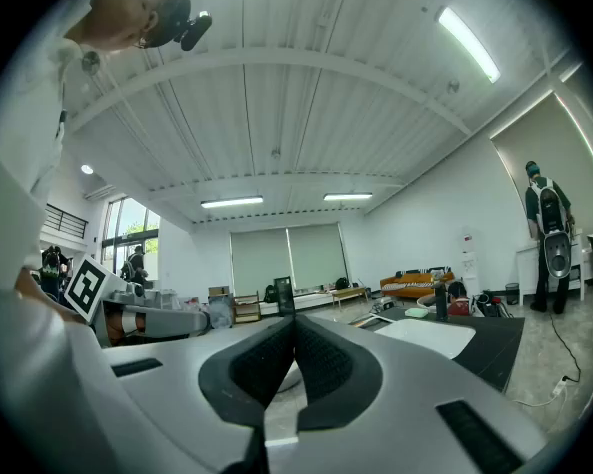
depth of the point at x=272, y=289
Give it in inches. 164.1 inches
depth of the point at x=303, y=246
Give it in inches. 188.0 inches
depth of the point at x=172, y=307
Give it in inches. 115.1 inches
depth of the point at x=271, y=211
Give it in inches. 171.1 inches
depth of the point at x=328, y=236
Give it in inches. 196.0 inches
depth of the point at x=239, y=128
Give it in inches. 63.8 inches
